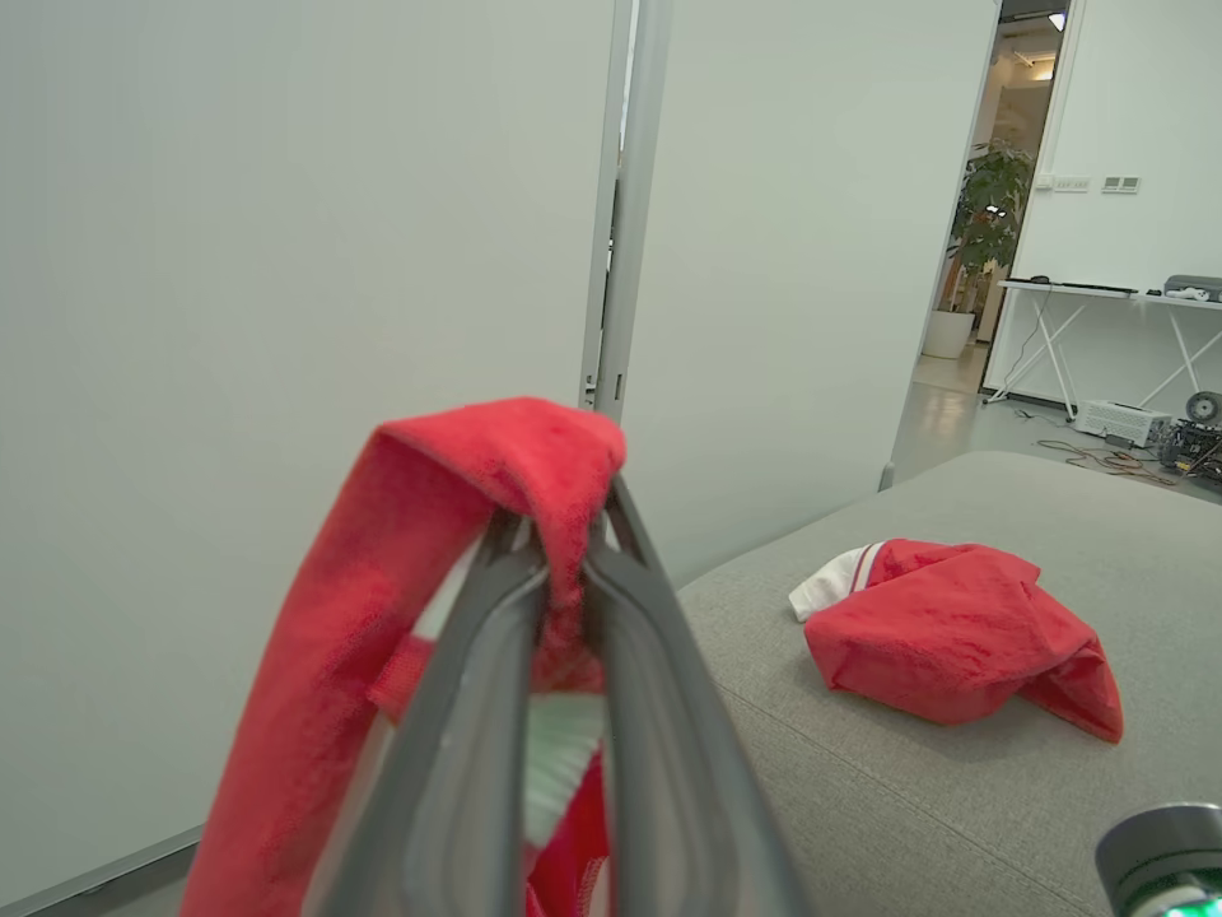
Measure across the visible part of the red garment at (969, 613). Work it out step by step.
Physical size ≈ 12.4 cm
Endpoints: (958, 722), (977, 545)
Apparent size = √((977 − 958)² + (722 − 545)²) = 178 px
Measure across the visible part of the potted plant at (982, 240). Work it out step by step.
Physical size ≈ 135.0 cm
Endpoints: (955, 357), (1006, 143)
Apparent size = √((1006 − 955)² + (357 − 143)²) = 220 px
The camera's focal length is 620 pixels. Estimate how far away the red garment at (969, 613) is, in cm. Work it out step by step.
Depth = focal length × physical size ÷ apparent size = 620 × 12.4 ÷ 178 = 43.2 cm
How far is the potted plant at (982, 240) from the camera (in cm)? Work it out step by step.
Depth = focal length × physical size ÷ apparent size = 620 × 135.0 ÷ 220 = 380.5 cm
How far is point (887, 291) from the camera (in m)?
1.20
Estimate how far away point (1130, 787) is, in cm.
36.9
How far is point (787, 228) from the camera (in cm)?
93.9
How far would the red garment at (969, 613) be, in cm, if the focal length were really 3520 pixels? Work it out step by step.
Depth = focal length × physical size ÷ apparent size = 3520 × 12.4 ÷ 178 = 245.2 cm
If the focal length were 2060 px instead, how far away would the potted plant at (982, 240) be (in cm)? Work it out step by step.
Depth = focal length × physical size ÷ apparent size = 2060 × 135.0 ÷ 220 = 1264.1 cm
